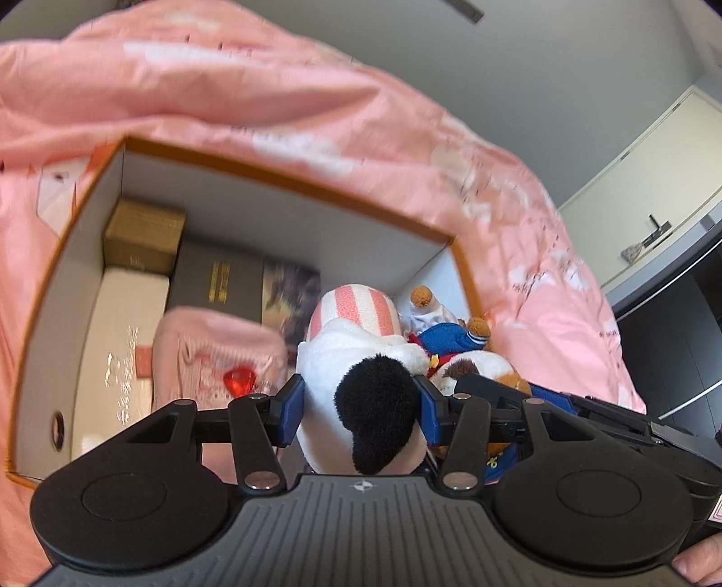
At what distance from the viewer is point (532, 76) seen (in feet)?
4.95

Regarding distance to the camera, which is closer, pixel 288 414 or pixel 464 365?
pixel 288 414

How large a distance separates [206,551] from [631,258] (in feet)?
7.92

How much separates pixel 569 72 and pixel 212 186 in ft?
7.48

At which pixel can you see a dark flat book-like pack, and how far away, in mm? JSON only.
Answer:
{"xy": [221, 280], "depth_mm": 249}

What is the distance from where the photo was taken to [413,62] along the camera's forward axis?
1.53m

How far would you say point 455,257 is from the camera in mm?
305

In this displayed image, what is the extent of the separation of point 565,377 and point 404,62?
6.097ft

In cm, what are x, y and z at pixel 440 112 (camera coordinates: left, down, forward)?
(-26.3, -63.2, 98.2)

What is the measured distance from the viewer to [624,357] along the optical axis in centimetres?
162.9

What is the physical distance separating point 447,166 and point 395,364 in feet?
1.75

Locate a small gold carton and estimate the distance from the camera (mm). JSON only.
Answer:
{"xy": [142, 242], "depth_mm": 198}

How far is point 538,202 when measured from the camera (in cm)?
113.2

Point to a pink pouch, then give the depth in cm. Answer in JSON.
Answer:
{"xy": [217, 343], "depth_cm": 19.6}

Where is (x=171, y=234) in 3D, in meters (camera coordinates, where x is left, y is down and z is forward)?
(0.139, -0.049, 0.215)

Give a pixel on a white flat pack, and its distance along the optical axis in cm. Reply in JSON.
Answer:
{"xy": [122, 316], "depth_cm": 19.2}

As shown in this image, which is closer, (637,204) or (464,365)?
(464,365)

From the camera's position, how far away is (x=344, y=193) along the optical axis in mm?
252

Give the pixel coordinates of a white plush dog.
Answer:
[361, 361]

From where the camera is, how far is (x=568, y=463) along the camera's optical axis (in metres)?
0.06

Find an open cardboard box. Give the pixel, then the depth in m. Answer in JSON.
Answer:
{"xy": [289, 181], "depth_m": 0.234}

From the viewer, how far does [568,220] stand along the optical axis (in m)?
2.20

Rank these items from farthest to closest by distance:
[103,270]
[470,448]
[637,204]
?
[637,204] > [103,270] > [470,448]
